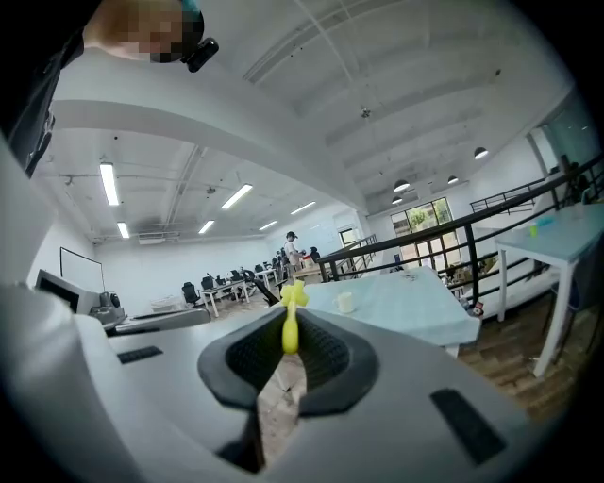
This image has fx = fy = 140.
Query: How much is the distance from the point at <219, 201> to the point at <387, 296>? In meters, please. Tell me briefly.
Result: The distance from the point at <219, 201> to the point at <387, 296> is 5.01m.
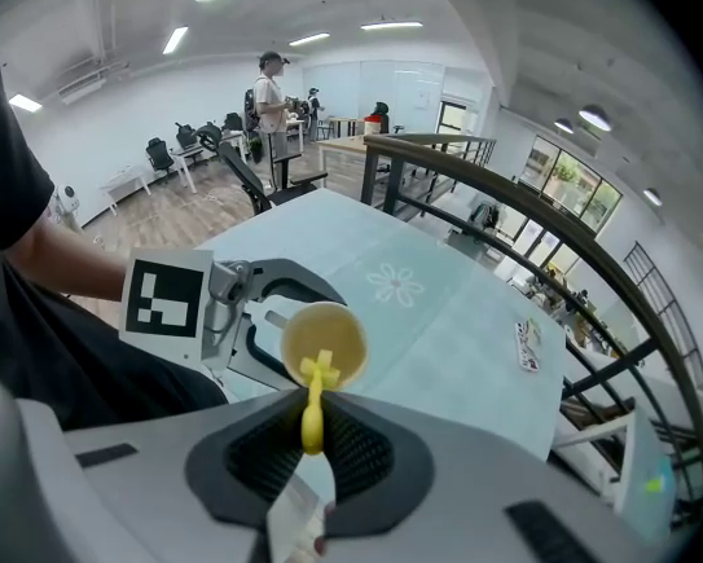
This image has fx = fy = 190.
Query: How much is the distance from the point at <386, 341> to the point at <312, 130>? In meters, please. Tell me briefly.
Result: The distance from the point at <386, 341> to the point at <312, 130> is 5.97m.
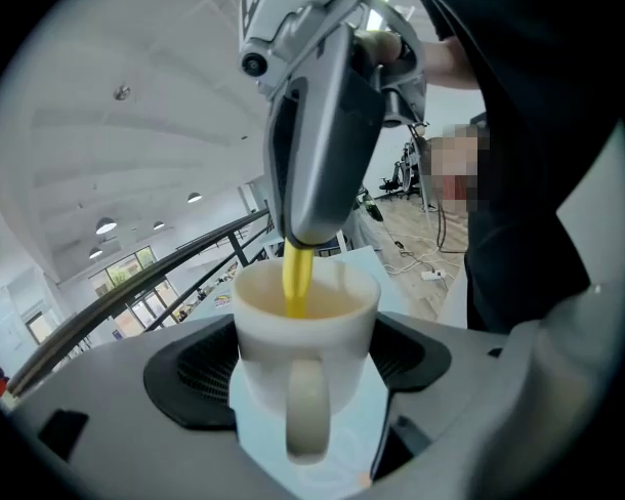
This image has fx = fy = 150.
Query: How much is the distance from the point at <348, 260> to the point at <435, 263>? In meters, please. Tell me briefly.
Result: The distance from the point at <348, 260> to the point at <435, 263> is 1.72m.
